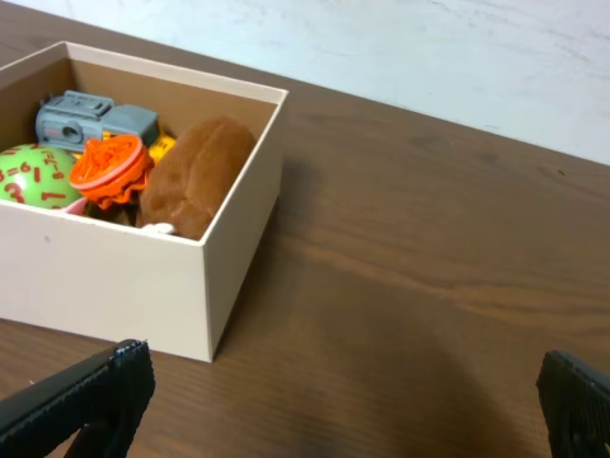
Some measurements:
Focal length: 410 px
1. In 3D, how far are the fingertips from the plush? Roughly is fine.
approximately 21 centimeters
